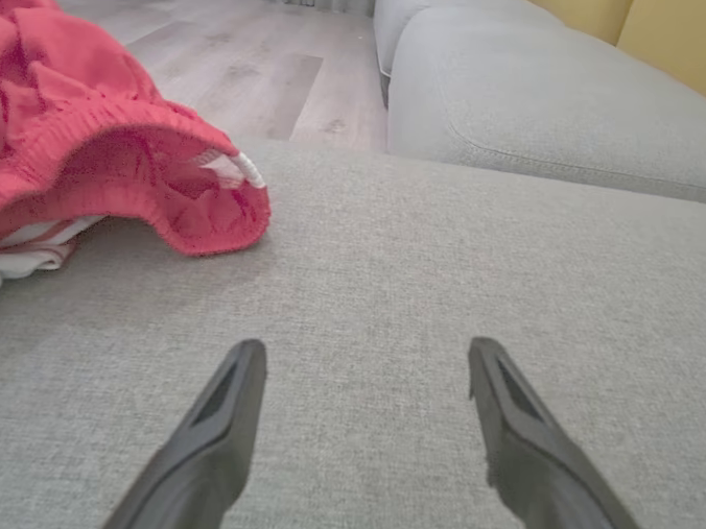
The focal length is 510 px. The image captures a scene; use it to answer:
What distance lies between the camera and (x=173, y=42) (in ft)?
6.993

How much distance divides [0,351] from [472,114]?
0.580 metres

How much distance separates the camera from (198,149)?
0.232 m

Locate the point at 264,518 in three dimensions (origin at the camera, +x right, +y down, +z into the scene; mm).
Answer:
(-25, 73, 141)

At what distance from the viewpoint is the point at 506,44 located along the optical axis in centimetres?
93.6

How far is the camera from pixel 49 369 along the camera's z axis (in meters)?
0.174

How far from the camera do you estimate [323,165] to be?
0.351 metres

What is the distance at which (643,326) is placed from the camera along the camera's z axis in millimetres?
230

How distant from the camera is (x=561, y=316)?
0.752 ft

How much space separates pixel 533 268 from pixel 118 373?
0.197 meters

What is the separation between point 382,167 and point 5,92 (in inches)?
8.87

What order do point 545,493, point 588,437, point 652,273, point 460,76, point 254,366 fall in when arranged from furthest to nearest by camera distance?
point 460,76, point 652,273, point 588,437, point 254,366, point 545,493

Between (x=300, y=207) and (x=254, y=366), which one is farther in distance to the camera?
(x=300, y=207)

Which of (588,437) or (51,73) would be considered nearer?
(588,437)

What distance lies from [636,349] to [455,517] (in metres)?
0.123

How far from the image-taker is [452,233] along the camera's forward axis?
284mm

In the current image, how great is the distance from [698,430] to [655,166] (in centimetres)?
49.0

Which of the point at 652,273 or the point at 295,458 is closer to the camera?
the point at 295,458

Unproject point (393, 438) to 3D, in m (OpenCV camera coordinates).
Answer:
(0.014, 0.058, 0.165)

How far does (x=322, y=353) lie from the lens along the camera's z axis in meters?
0.194

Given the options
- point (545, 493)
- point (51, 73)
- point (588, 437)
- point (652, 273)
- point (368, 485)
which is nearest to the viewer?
point (545, 493)

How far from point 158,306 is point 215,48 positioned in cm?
218.8

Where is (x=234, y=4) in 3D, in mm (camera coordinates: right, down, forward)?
(-671, -1478, 3053)
